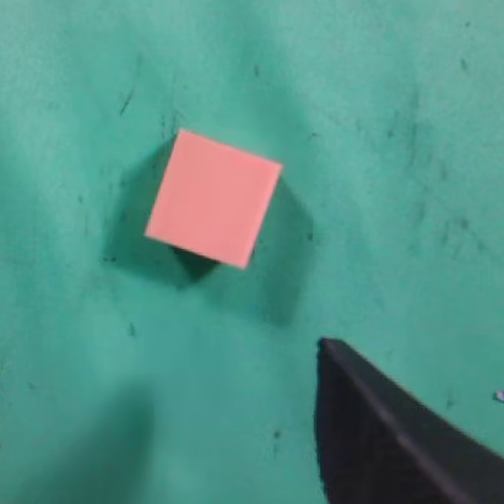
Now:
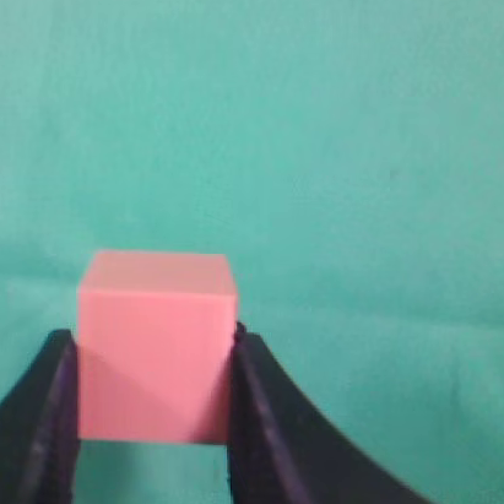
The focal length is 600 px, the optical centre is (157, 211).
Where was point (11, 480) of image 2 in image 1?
on the gripper
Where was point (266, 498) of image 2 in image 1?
on the gripper
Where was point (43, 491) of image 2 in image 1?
on the gripper
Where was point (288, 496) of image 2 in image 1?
on the gripper
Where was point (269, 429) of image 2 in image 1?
on the gripper
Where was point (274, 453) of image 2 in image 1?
on the gripper
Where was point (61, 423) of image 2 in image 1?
on the gripper
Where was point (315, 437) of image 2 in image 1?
on the gripper
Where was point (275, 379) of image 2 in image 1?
on the gripper
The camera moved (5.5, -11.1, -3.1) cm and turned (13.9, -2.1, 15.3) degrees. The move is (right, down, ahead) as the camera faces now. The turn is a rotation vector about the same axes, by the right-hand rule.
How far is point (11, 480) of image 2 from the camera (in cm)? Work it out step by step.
Match in image 1: it moves with the camera, so can't triangulate
Depth by eye ≈ 7.1 cm
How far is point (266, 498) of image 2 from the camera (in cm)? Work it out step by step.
Match in image 1: it moves with the camera, so can't triangulate
Depth by eye ≈ 6.9 cm
